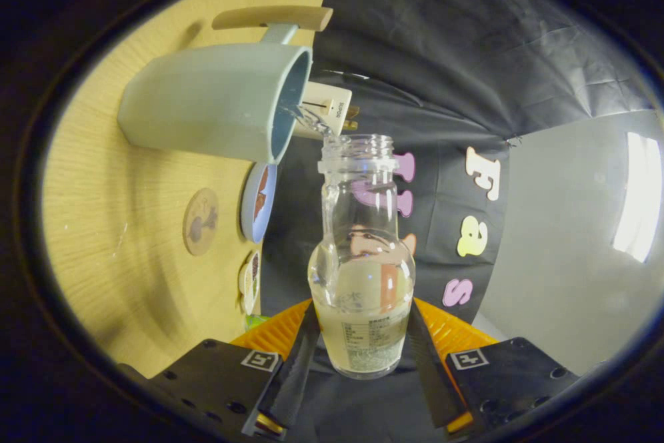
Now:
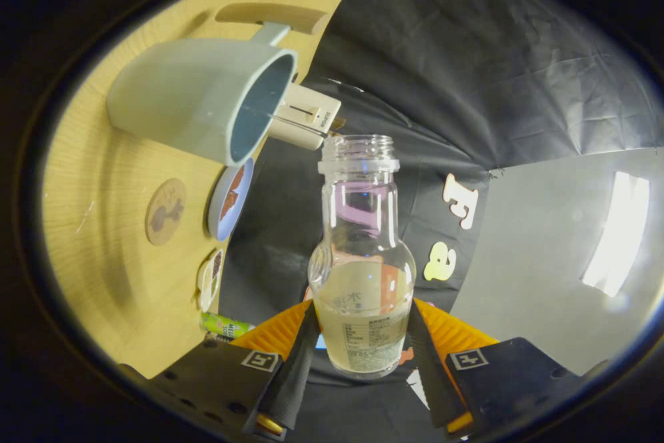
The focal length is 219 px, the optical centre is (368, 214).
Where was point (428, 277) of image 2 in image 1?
[462, 253]
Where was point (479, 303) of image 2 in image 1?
[515, 275]
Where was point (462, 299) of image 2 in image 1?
[497, 273]
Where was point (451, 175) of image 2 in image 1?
[470, 148]
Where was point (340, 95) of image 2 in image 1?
[347, 84]
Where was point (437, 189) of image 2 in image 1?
[459, 164]
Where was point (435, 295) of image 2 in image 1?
[470, 271]
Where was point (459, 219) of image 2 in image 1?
[485, 191]
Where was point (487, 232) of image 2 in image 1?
[514, 202]
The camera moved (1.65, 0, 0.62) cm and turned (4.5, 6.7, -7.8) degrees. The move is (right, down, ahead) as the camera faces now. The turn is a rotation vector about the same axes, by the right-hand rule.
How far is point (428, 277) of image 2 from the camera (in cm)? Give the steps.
Match in image 1: (462, 253)
Lens distortion: too large to triangulate
Estimated depth ~ 121.0 cm
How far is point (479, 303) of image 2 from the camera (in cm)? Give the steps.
Match in image 1: (515, 275)
Lens distortion: too large to triangulate
Estimated depth ~ 137.4 cm
